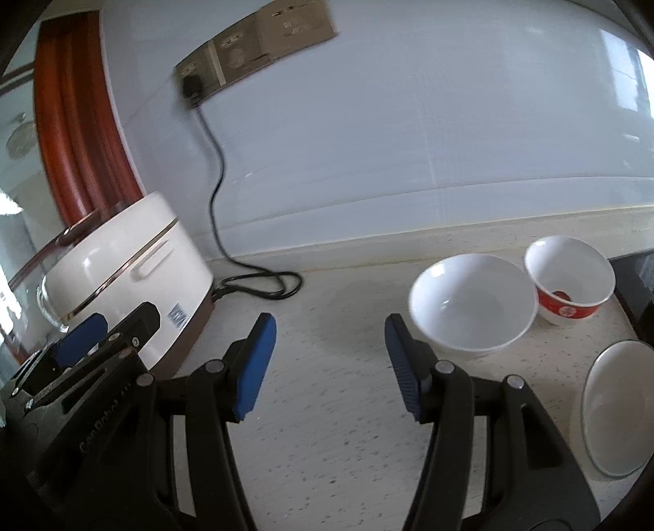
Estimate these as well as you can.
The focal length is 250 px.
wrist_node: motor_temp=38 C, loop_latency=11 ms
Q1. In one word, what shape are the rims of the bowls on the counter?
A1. Round

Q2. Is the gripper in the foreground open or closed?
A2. Open

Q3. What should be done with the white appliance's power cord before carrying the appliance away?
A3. Unplug it from the wall

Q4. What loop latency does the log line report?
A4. The log line reports a loop latency of 11 ms.

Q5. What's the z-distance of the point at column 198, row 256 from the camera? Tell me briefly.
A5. Somewhere near 347 mm.

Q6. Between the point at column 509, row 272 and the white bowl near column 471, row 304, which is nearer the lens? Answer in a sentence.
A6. It looks like the point at column 509, row 272 is nearer.

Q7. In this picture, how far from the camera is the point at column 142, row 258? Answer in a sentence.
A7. It's 237 mm away.

